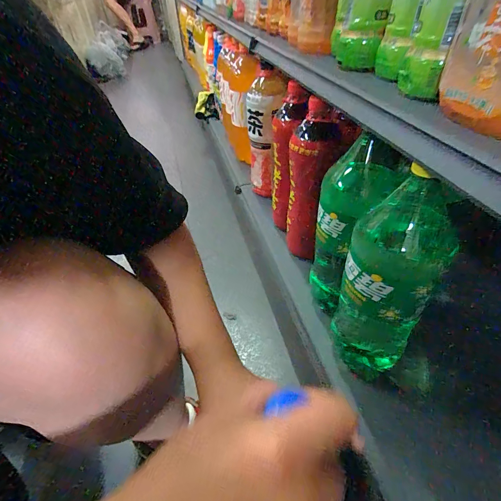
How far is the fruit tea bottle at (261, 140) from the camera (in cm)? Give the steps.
Edges: (271, 65), (253, 190)
True span ≈ 30.9 cm
Apparent span = √((271 - 253)² + (190 - 65)²) = 126 px
Focal length ≈ 310 px
Depth = focal length × true span / apparent span = 310 × 30.9 / 126 = 76.0 cm
